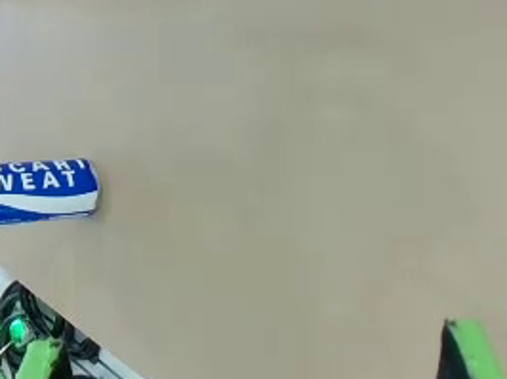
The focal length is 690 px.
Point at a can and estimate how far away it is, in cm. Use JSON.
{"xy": [58, 189], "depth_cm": 52.4}
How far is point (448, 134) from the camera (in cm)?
30.0
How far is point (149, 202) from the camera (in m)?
0.502
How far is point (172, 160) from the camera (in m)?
0.479
